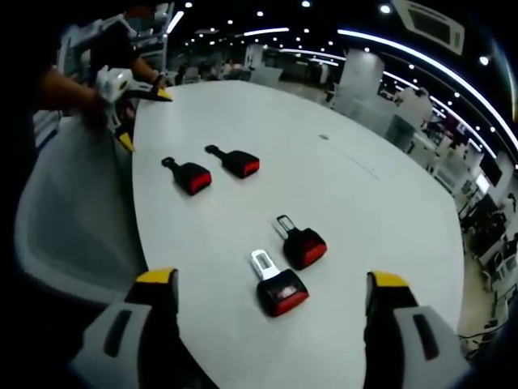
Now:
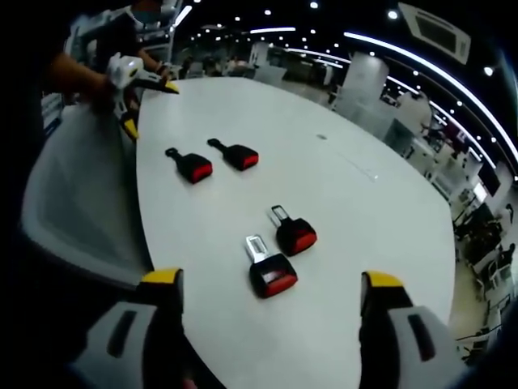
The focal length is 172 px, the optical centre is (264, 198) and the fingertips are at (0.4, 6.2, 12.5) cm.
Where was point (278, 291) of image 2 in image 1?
[288, 309]
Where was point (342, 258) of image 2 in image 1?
[353, 266]
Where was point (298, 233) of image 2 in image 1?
[307, 246]
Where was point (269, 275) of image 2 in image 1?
[278, 293]
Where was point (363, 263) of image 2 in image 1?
[370, 267]
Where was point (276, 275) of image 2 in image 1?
[285, 292]
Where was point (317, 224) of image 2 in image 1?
[324, 231]
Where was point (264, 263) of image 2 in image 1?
[272, 280]
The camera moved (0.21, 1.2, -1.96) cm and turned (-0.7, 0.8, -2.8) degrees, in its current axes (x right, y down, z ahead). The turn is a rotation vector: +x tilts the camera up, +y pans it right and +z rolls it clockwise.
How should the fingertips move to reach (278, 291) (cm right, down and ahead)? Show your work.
Same point in image 1: (288, 309)
Lens distortion: too large to triangulate
Depth ~ 18.3 cm
Right of the camera ~ 1.7 cm
Down from the camera ~ 11.0 cm
From the fingertips = (right, down, depth) - fingertips = (1.7, 11.0, 18.3) - (0.4, 6.2, 12.5) = (1.3, 4.8, 5.8) cm
Between the fingers? no
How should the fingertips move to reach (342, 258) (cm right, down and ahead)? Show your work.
Same point in image 1: (353, 266)
Lens distortion: too large to triangulate
Depth ~ 24.7 cm
Right of the camera ~ 12.8 cm
Down from the camera ~ 9.7 cm
From the fingertips = (right, down, depth) - fingertips = (12.8, 9.7, 24.7) - (0.4, 6.2, 12.5) = (12.4, 3.5, 12.2) cm
Between the fingers? no
